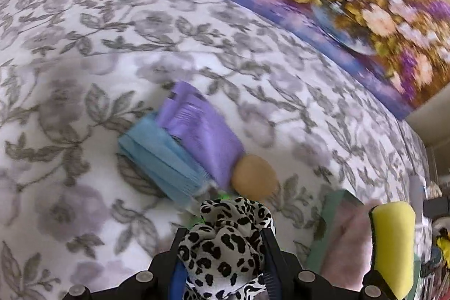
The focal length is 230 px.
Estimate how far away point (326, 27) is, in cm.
33.6
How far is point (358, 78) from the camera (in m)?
0.402
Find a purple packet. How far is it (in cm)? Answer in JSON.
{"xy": [201, 133], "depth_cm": 19.8}
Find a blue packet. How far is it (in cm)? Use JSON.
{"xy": [161, 159], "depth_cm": 19.4}
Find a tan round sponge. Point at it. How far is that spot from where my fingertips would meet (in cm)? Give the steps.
Where the fingertips would meet: at (222, 235), depth ≈ 13.1 cm
Tan round sponge: at (255, 178), depth ≈ 23.2 cm
Ahead = object depth − fingertip depth = 23.2 − 13.1 = 10.1 cm
Right of the fingertips ≈ 3.4 cm
Down from the fingertips ≈ -3.3 cm
Straight-line distance = √(ahead² + right² + down²) = √(10.1² + 3.4² + (-3.3)²) = 11.2 cm
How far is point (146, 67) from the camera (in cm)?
23.8
